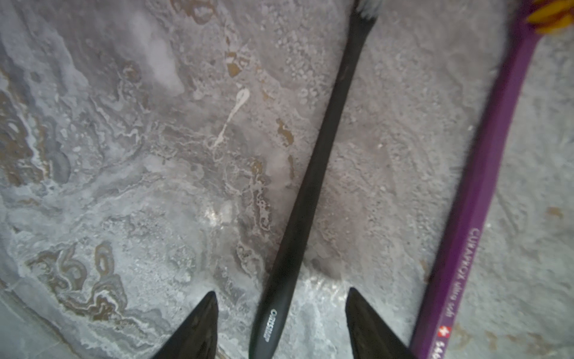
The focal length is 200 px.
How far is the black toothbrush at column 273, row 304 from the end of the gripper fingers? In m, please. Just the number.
0.012

